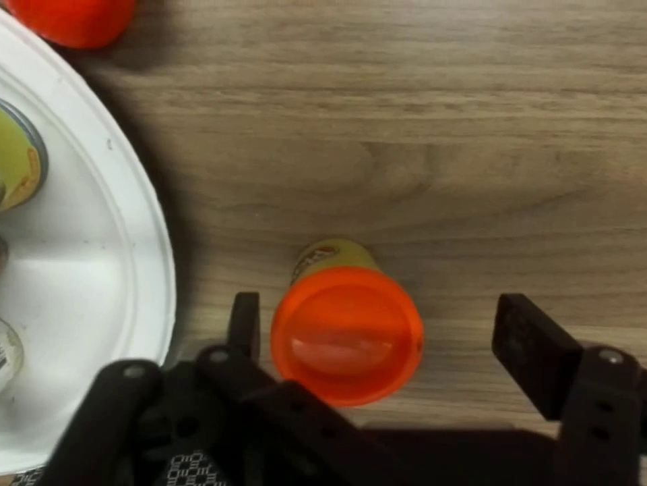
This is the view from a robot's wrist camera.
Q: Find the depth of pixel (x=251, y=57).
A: 185 millimetres
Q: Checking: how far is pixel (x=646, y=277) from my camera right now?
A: 223 millimetres
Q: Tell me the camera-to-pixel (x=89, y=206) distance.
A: 197 millimetres
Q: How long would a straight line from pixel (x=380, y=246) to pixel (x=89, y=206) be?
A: 122 millimetres
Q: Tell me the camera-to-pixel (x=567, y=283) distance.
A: 222 millimetres
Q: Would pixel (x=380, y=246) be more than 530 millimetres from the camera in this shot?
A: no
